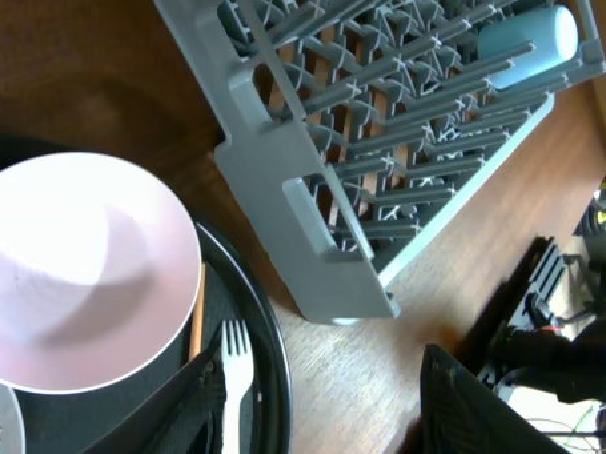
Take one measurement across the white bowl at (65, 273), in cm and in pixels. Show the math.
Actual span ≈ 11.8 cm
Edge pixels: (65, 153), (65, 393)
Span in the image = 393 − 153 = 240 px
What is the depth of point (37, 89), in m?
0.25
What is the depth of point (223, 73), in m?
0.26
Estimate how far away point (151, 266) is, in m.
0.27
